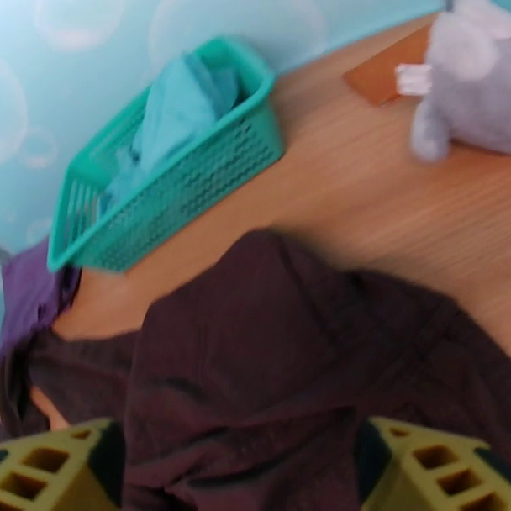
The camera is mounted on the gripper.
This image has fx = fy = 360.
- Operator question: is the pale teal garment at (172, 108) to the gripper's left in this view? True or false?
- true
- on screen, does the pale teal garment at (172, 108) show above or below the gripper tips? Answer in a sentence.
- The pale teal garment at (172, 108) appears above the gripper tips in the picture.
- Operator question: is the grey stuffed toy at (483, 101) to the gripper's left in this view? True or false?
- false
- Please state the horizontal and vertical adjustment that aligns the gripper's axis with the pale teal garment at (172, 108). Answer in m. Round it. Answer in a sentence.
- The in-plane displacement from the gripper axis to the pale teal garment at (172, 108) amounts to 0.08 meters to the left and 0.07 meters up.
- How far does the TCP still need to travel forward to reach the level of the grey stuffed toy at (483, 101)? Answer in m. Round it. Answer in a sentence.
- Along the tool axis, the grey stuffed toy at (483, 101) sits beyond the tool tip by 0.17 meters.
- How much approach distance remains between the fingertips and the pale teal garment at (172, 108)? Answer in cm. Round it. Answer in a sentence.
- Measured along the approach axis, the fingertips are short of the pale teal garment at (172, 108) by 37 centimeters.
